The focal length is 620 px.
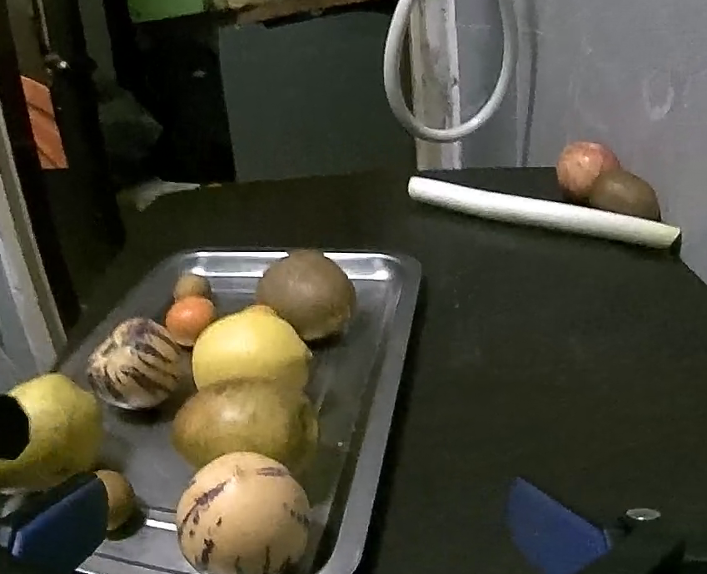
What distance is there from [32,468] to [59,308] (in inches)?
37.01

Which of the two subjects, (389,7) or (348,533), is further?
(389,7)

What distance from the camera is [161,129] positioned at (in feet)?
5.766

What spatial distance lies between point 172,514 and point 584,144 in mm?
497

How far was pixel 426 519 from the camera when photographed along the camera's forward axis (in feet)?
0.865

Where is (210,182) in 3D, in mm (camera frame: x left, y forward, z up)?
(423, 1814, 315)

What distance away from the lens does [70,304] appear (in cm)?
114.6

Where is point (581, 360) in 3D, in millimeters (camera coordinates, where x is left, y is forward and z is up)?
(-139, 361, -43)

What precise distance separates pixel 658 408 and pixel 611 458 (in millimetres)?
53

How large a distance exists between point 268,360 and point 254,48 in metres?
1.047

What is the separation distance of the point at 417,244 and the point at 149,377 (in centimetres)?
26.2

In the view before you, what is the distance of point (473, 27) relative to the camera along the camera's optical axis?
0.838 meters

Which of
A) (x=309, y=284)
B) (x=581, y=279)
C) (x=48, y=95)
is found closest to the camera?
(x=309, y=284)

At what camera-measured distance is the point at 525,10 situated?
77.7cm

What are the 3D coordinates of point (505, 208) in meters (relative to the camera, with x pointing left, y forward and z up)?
(-0.133, 0.530, 0.069)

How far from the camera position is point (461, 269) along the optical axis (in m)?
0.469

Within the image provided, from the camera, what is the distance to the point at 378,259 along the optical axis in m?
0.461

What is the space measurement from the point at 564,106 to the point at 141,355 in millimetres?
597

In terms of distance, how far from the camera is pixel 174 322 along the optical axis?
38.7 centimetres

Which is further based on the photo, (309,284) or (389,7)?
(389,7)

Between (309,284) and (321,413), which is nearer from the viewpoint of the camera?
(321,413)

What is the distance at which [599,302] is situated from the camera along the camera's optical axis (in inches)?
16.40

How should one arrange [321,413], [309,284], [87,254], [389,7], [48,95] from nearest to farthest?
[321,413] < [309,284] < [389,7] < [48,95] < [87,254]
